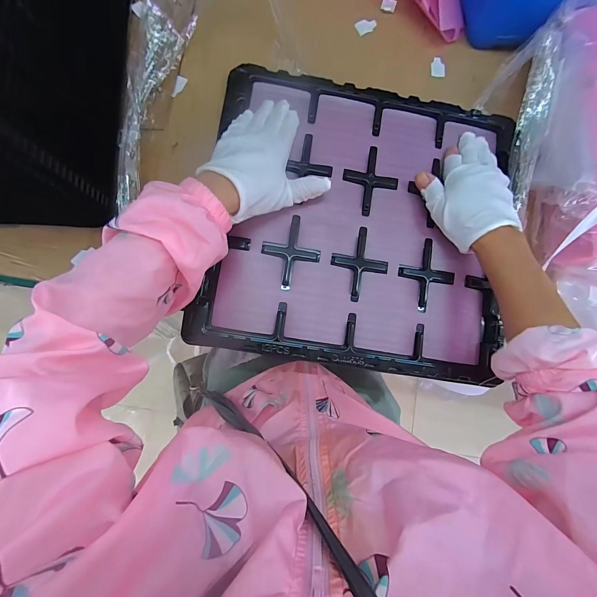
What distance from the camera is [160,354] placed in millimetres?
1040

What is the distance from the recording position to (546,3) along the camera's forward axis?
0.351 meters

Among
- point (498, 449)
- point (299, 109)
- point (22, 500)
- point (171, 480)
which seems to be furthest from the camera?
point (299, 109)

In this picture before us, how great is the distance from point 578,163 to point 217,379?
0.561m

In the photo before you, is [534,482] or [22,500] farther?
[534,482]

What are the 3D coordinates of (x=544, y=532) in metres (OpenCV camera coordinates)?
(0.148, 0.141, 0.181)

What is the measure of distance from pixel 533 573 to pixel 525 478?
7.0 cm

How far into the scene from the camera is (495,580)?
173 mm

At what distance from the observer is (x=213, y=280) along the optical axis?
341 mm

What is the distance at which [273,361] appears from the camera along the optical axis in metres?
0.500

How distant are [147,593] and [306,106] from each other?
0.448 metres

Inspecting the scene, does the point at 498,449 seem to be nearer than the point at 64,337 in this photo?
No

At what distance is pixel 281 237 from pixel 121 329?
0.632ft

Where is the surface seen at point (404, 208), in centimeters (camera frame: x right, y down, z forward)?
(13.0, -11.1, 36.9)

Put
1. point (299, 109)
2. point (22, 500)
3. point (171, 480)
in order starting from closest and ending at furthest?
1. point (22, 500)
2. point (171, 480)
3. point (299, 109)

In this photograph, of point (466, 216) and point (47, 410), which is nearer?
point (47, 410)

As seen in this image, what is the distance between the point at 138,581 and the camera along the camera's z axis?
0.483ft

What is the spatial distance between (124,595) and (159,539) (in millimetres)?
29

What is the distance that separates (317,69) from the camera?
0.371 metres

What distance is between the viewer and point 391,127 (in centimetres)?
37.8

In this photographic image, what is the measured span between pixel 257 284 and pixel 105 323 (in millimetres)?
159

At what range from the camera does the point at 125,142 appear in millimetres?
323

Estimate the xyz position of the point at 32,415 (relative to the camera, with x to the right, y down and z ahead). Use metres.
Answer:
(-0.147, 0.065, 0.166)
